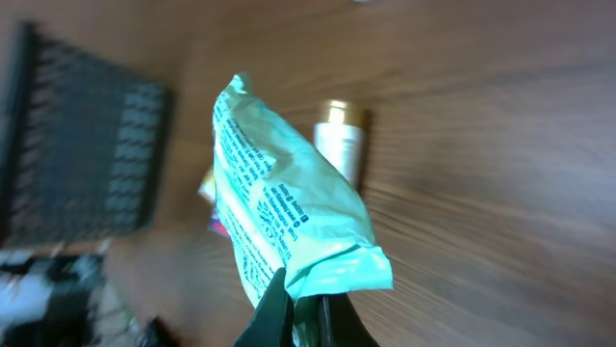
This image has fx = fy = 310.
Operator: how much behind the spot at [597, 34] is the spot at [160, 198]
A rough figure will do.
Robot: approx. 19 inches
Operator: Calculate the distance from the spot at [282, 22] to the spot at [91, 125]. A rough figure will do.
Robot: approx. 16 inches
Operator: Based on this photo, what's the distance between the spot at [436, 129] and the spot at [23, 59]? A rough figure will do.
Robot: approx. 24 inches
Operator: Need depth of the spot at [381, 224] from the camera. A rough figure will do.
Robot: approx. 13 inches
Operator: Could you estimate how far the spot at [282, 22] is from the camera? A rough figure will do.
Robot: approx. 19 inches
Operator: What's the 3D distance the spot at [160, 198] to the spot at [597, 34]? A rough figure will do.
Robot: approx. 29 inches
